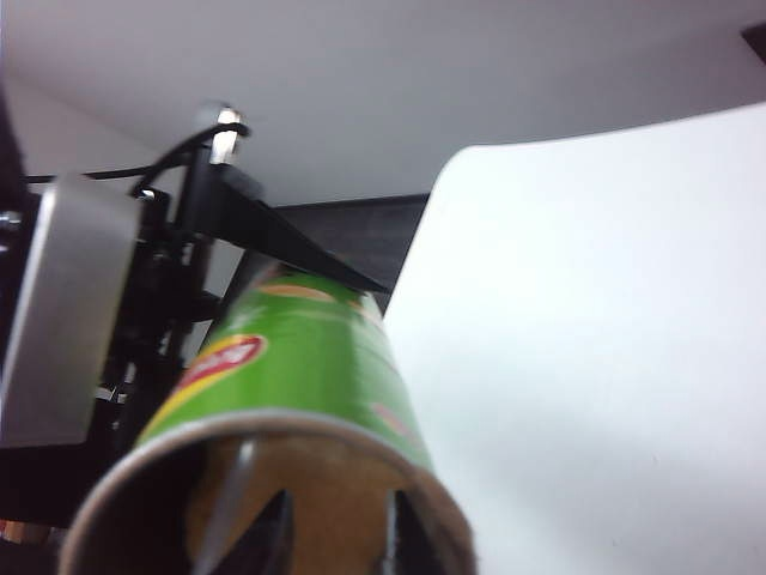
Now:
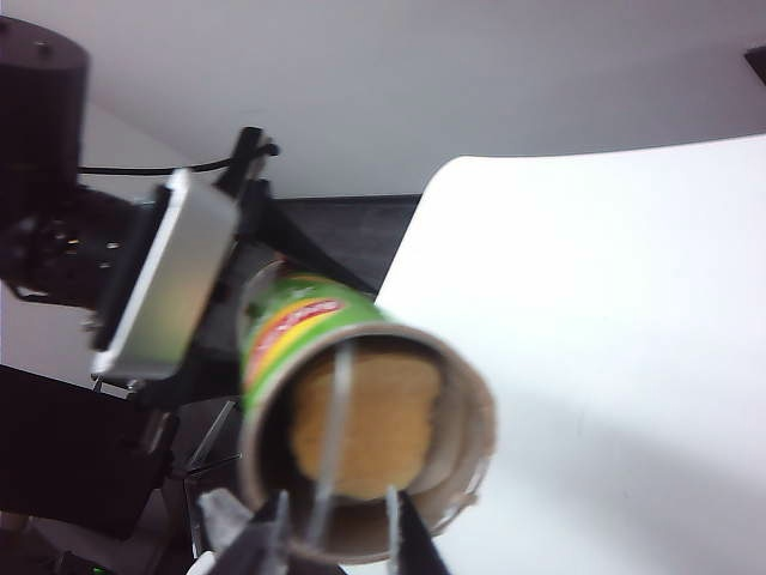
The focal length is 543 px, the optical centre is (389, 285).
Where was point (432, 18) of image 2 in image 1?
[432, 17]
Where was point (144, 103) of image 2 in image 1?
[149, 119]
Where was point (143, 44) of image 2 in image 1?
[146, 61]
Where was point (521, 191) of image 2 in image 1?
[532, 176]
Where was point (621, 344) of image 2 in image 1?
[642, 315]
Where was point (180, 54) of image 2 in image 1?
[183, 68]
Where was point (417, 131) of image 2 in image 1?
[420, 130]
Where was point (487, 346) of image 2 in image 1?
[509, 328]
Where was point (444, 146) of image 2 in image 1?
[448, 143]
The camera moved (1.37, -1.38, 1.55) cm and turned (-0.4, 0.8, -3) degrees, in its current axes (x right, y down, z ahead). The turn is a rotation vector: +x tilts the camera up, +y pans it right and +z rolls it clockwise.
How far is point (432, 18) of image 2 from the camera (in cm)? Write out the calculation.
Same point in image 1: (432, 17)
Lens distortion: small
Without the rotation = (432, 17) rotated by (0.4, -0.8, 3) degrees = (439, 15)
Shift in x = 439 − 432 = 7 px, too small to triangulate
Estimated depth ≈ 102.6 cm
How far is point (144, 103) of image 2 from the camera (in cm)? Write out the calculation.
Same point in image 1: (149, 119)
Lens distortion: small
Without the rotation = (149, 119) rotated by (0.4, -0.8, 3) degrees = (149, 101)
Shift in x = 149 − 144 = 5 px, too small to triangulate
Estimated depth ≈ 227.8 cm
